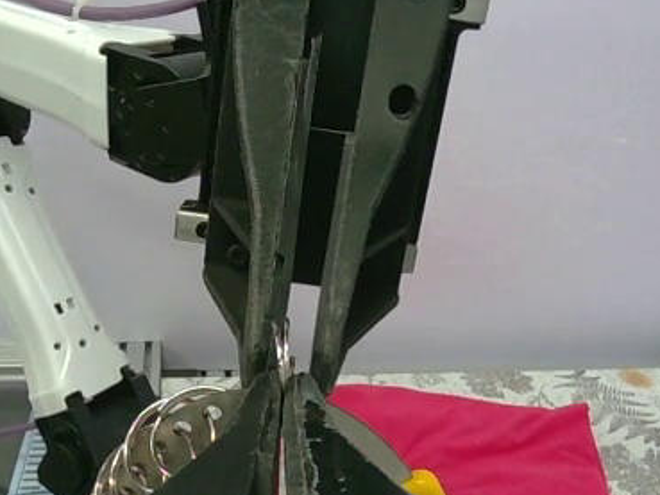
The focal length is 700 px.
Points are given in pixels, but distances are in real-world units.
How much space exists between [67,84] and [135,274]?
1.516 ft

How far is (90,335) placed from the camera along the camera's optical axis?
492 mm

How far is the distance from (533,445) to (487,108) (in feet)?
1.20

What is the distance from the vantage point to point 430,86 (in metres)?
0.21

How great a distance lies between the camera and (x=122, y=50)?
32.7 centimetres

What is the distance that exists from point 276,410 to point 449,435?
616mm

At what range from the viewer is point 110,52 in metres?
0.33

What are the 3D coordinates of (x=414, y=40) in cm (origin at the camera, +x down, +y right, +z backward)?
(-5.4, 2.2, -18.8)

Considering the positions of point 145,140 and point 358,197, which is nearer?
point 358,197

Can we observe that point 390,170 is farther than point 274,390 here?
Yes

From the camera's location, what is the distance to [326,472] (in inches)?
3.48

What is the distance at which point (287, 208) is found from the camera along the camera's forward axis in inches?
6.92

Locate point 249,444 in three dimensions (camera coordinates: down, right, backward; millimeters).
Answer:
(28, -12, -99)

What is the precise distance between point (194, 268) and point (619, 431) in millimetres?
510

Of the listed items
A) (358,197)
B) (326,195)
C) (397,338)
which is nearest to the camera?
(358,197)

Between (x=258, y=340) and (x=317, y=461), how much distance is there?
73mm

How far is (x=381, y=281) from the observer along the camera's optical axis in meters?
0.21

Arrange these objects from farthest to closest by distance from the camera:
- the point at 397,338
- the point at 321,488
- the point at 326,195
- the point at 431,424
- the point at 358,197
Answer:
the point at 397,338 → the point at 431,424 → the point at 326,195 → the point at 358,197 → the point at 321,488

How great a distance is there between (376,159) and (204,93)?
14.0 cm

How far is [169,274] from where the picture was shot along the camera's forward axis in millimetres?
804

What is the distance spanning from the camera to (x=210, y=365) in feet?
2.83

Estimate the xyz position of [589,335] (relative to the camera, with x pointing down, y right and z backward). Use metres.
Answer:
(0.119, 0.348, -0.954)

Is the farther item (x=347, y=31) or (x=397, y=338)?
(x=397, y=338)
